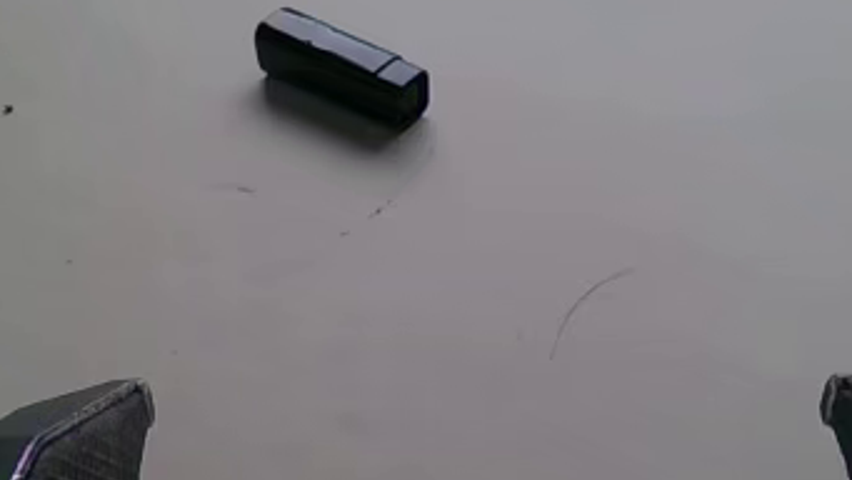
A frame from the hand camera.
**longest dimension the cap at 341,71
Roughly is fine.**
I'd guess 3 cm.

